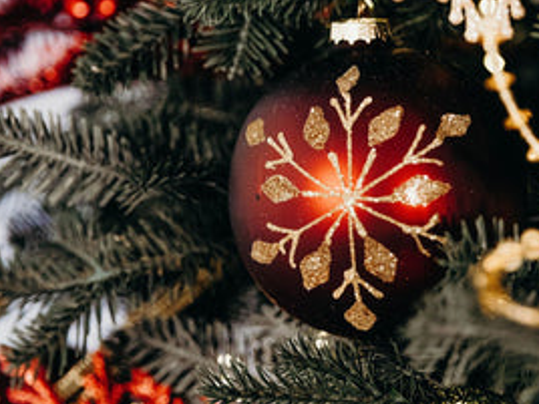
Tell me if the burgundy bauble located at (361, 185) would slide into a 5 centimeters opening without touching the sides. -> Nope
